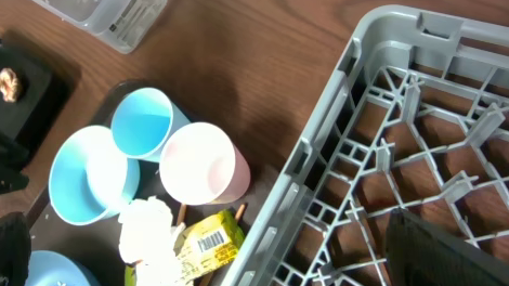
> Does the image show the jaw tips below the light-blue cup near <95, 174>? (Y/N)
Y
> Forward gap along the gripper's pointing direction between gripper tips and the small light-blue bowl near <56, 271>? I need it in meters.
0.240m
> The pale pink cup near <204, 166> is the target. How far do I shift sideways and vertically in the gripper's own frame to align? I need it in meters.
0.007m to the left, then 0.134m down
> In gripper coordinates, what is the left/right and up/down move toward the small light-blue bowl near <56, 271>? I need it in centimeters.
19.1cm to the left, then 29.0cm down
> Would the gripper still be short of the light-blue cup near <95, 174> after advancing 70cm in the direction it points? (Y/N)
N
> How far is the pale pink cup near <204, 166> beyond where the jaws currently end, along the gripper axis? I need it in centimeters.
24.1cm
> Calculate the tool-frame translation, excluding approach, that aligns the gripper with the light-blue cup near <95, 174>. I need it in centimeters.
15.3cm to the left, then 19.9cm down
